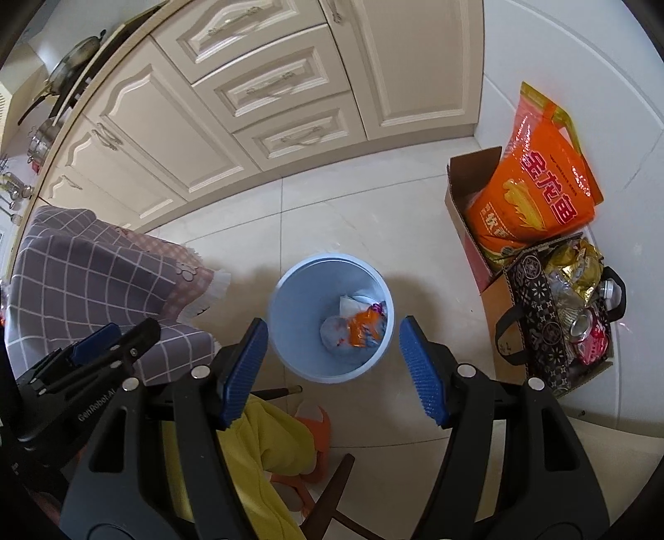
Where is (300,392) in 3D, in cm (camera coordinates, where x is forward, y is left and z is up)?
(66.5, 9.8, -39.8)

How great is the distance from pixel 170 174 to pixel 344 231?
72.4 centimetres

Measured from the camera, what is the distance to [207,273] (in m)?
0.377

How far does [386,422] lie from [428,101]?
3.096 ft

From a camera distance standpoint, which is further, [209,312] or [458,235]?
[209,312]

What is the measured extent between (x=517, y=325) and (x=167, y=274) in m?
0.538

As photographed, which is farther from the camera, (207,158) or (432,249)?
(207,158)

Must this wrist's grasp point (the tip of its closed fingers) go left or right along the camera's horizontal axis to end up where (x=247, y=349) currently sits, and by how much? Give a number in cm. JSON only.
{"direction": "left", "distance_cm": 3.5}

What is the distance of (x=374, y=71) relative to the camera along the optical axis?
0.562m

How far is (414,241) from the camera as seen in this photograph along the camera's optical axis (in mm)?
737

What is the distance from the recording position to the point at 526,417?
49 millimetres

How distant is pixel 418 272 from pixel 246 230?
640mm

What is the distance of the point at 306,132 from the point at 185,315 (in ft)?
2.162

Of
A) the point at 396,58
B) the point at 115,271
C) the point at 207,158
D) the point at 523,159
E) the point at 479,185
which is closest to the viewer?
the point at 115,271

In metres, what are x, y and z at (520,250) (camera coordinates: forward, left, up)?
(0.512, -0.462, 0.013)

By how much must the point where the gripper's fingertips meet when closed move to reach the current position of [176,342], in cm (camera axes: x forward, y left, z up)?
(10.6, 17.7, -6.1)

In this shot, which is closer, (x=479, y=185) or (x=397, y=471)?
(x=397, y=471)

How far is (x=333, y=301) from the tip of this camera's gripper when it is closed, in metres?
0.566

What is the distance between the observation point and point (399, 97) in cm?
64.6

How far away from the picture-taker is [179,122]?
622mm

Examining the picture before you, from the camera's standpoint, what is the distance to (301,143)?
0.808 meters

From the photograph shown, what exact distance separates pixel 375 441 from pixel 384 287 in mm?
461

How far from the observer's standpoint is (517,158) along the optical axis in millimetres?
411

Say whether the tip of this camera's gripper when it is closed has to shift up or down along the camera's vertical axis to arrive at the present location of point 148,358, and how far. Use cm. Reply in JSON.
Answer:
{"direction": "down", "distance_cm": 6.7}

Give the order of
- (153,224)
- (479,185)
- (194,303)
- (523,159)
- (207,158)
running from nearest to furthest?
(194,303) < (523,159) < (479,185) < (207,158) < (153,224)

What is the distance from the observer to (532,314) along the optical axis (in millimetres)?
331

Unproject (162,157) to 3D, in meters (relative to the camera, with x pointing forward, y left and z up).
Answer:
(0.736, 0.634, 0.361)
